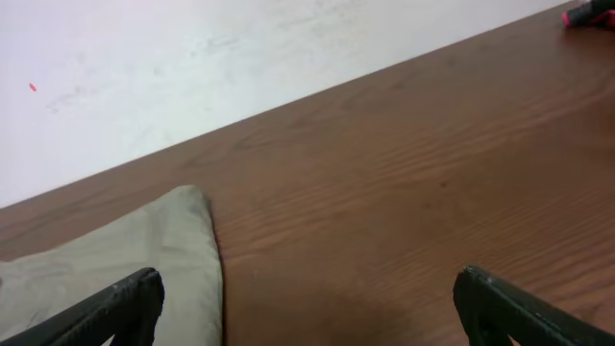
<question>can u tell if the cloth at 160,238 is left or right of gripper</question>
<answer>Left</answer>
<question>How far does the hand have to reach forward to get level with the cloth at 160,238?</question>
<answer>7.9 inches</answer>
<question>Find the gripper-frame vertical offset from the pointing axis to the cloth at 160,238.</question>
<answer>Down by 5.5 inches</answer>
